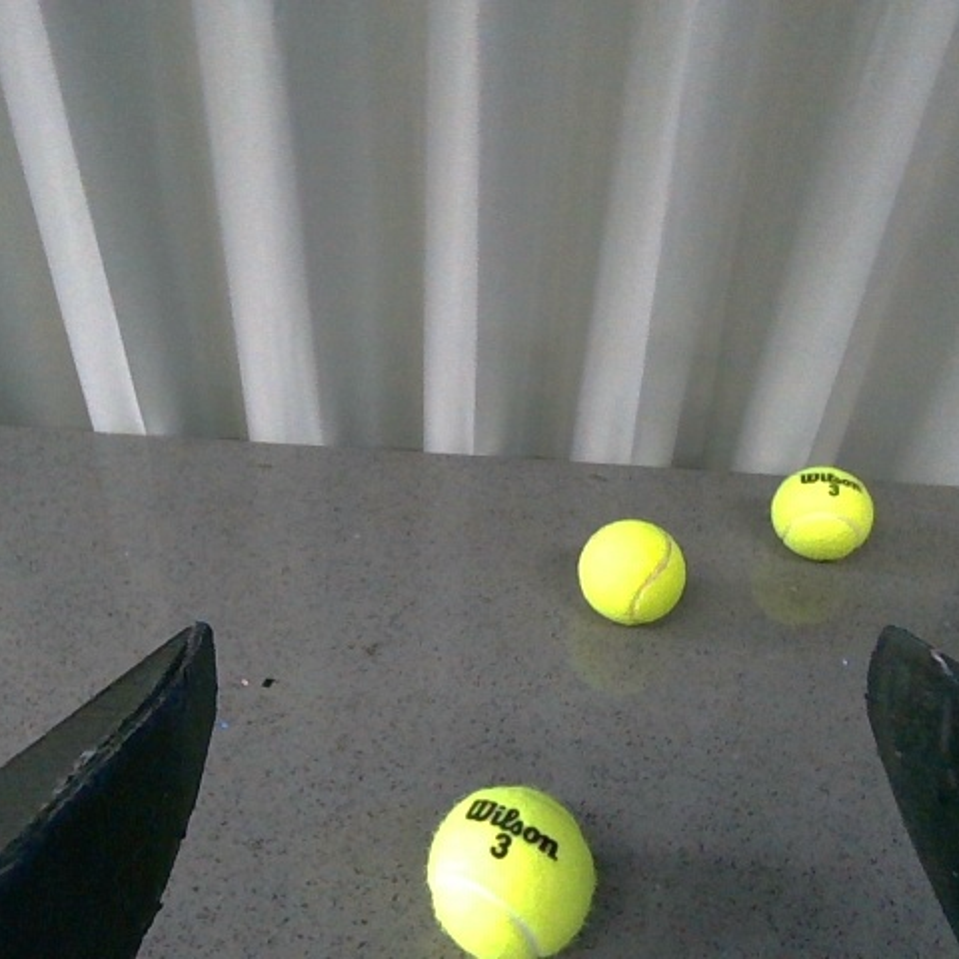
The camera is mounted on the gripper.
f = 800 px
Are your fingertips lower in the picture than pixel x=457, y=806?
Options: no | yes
no
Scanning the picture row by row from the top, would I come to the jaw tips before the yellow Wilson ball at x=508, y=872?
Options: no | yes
yes
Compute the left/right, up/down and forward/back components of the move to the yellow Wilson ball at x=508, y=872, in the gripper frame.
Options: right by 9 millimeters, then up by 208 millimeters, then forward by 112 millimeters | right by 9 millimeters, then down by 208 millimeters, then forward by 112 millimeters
right by 9 millimeters, then down by 208 millimeters, then forward by 112 millimeters
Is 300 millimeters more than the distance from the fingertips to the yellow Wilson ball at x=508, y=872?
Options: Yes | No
Yes
